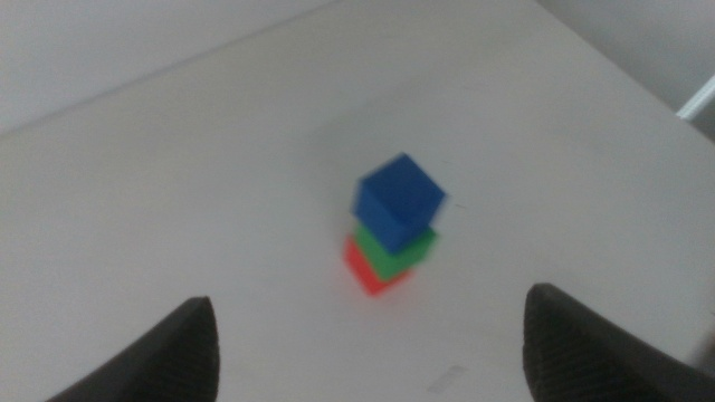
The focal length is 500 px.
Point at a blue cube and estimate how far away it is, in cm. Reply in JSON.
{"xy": [400, 197], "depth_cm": 38.5}
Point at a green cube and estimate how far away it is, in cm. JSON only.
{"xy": [391, 264], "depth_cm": 43.0}
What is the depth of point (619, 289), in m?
0.537
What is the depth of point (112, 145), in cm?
55.7
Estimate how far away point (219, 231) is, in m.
0.519
